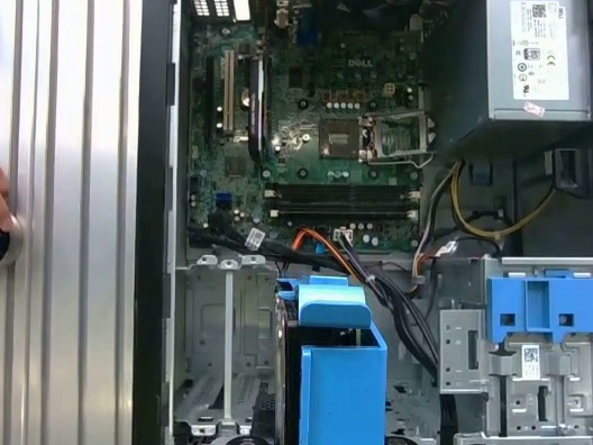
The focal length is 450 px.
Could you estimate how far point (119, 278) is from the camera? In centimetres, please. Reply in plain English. That's 47.6cm.
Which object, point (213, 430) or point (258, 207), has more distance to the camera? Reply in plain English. Point (258, 207) is further.
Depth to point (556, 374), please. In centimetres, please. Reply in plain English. Its depth is about 31.7cm.
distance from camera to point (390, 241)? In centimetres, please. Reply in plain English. Approximately 47.3cm.
